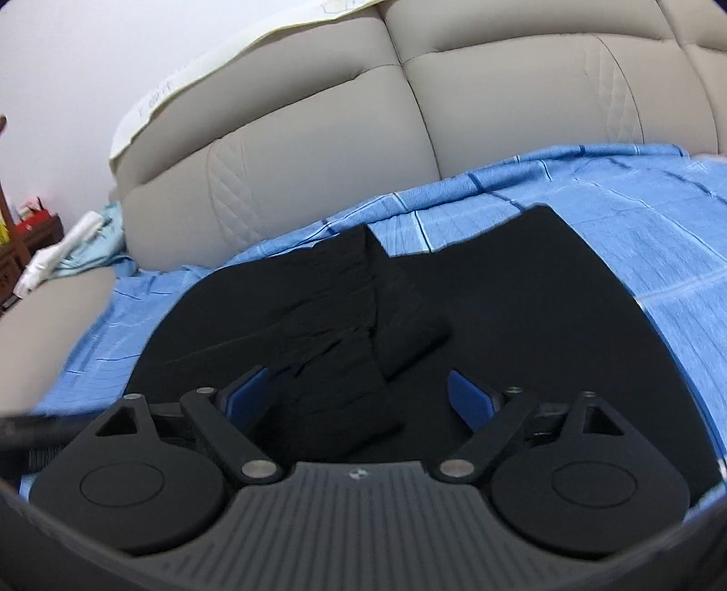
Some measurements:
From the camera's point of view, is the surface at [550, 98] or the surface at [116, 170] farther away?
[A] the surface at [116, 170]
[B] the surface at [550, 98]
A
Give me the range from the camera to the surface at [490, 18].
[A] 40.2 cm
[B] 74.6 cm
A
What's the depth to the surface at [448, 15]?
[A] 42.0 cm
[B] 80.2 cm
A
Distance between the surface at [550, 98] and the surface at [458, 152] please
[A] 34.1 cm
[B] 17.9 cm
[C] 64.8 cm
B
Under 30 cm from the camera, the surface at [555, 160]?
[A] Yes
[B] No
B
